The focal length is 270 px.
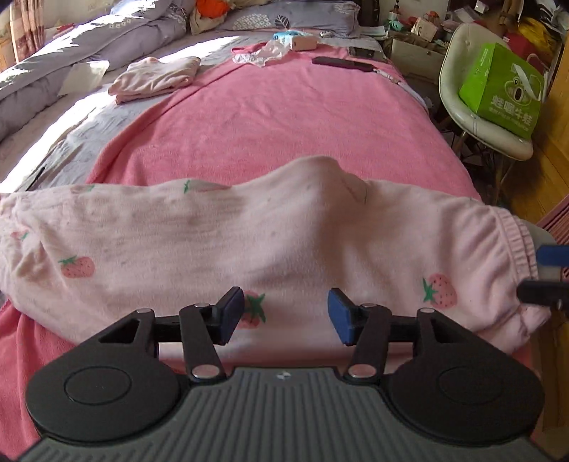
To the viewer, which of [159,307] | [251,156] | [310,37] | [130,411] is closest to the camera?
[130,411]

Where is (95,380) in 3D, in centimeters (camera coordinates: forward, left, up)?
(4.6, 4.8, -3.8)

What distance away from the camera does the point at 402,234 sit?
18.4cm

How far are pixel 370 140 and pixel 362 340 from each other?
0.30 metres

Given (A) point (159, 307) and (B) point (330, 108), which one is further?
(B) point (330, 108)

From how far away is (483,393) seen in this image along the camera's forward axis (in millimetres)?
41

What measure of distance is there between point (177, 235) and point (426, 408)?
0.636ft

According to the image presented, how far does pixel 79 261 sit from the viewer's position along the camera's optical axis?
167 mm

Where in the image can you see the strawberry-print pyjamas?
[285,241]

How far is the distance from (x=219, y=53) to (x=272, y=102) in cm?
54.4

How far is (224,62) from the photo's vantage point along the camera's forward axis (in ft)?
2.00

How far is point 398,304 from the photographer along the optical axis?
0.15 metres

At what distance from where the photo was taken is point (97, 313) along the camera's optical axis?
0.14 metres

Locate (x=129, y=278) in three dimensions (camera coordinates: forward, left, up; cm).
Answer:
(16.6, 11.3, -3.5)

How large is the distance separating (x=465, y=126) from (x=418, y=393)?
1.03 meters

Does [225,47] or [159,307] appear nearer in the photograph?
[159,307]

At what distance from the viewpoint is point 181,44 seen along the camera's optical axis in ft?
2.75

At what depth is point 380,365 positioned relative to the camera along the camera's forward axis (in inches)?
2.38
